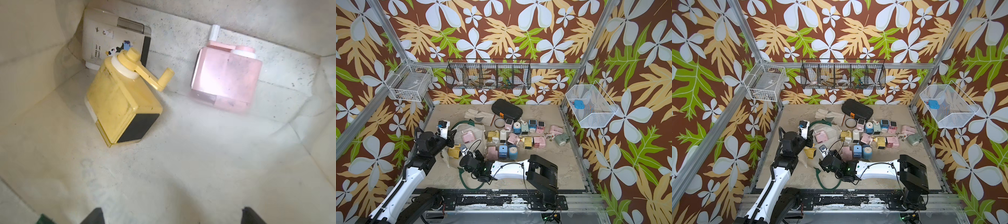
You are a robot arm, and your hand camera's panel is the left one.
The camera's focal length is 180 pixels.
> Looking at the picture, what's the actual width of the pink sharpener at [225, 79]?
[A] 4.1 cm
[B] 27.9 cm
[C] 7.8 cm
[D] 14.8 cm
C
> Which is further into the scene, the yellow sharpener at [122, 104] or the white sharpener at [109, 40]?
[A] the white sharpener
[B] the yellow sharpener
A
